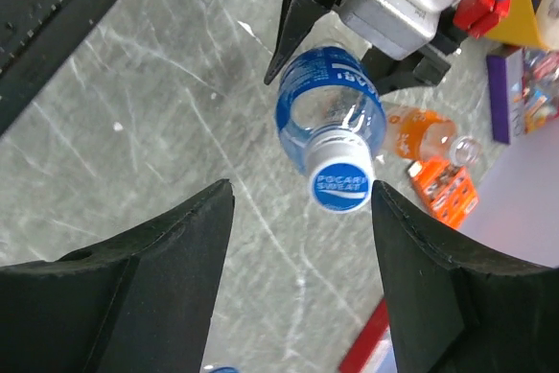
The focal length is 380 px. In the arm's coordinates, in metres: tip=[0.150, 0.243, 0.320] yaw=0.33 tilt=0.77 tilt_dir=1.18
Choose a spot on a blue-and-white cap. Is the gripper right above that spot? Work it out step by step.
Blue-and-white cap: at (337, 154)
Where the gripper would land: (152, 81)
Offset right in the picture ≈ 0.019 m
Offset up in the picture ≈ 0.010 m (measured parallel to the ground, though from here the point appears below the landing spot)
Picture right, in the arm's axes = (cos(yaw), sin(yaw)) = (cos(0.33), sin(0.33)) = (0.946, 0.324)
Picture up, in the arm's axes = (-sin(yaw), cos(yaw)) = (-0.324, 0.946)
Move = offset right × picture right + offset up × picture up = 0.019 × (0.946, 0.324) + 0.010 × (-0.324, 0.946) = (0.015, 0.016) m
New position = tip + move = (0.150, 0.243) + (0.015, 0.016) = (0.165, 0.259) m
Distance to move = √(0.015² + 0.016²) = 0.022 m
Lined up (within 0.02 m)? 0.022 ≥ 0.02, so no
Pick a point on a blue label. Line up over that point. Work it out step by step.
Blue label: at (341, 185)
Where the gripper would land: (152, 81)
Offset right in the picture ≈ 0.020 m
Offset up in the picture ≈ -0.003 m
Picture right, in the arm's axes = (cos(yaw), sin(yaw)) = (cos(0.33), sin(0.33)) = (0.946, 0.324)
Picture up, in the arm's axes = (-sin(yaw), cos(yaw)) = (-0.324, 0.946)
Move = offset right × picture right + offset up × picture up = 0.020 × (0.946, 0.324) + (-0.003) × (-0.324, 0.946) = (0.020, 0.004) m
New position = tip + move = (0.150, 0.243) + (0.020, 0.004) = (0.170, 0.247) m
Distance to move = √(0.020² + 0.004²) = 0.02040 m
Lined up before moving (within 0.02 m)? 0.02040 ≥ 0.02, so no
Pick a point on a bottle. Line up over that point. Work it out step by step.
Bottle: at (329, 113)
Where the gripper would land: (152, 81)
Offset right in the picture ≈ 0.038 m
Offset up in the picture ≈ 0.019 m (measured parallel to the ground, though from here the point appears below the landing spot)
Picture right, in the arm's axes = (cos(yaw), sin(yaw)) = (cos(0.33), sin(0.33)) = (0.946, 0.324)
Picture up, in the arm's axes = (-sin(yaw), cos(yaw)) = (-0.324, 0.946)
Move = offset right × picture right + offset up × picture up = 0.038 × (0.946, 0.324) + 0.019 × (-0.324, 0.946) = (0.030, 0.030) m
New position = tip + move = (0.150, 0.243) + (0.030, 0.030) = (0.180, 0.273) m
Distance to move = √(0.030² + 0.030²) = 0.042 m
Lined up before moving (within 0.02 m)? 0.042 ≥ 0.02, so no
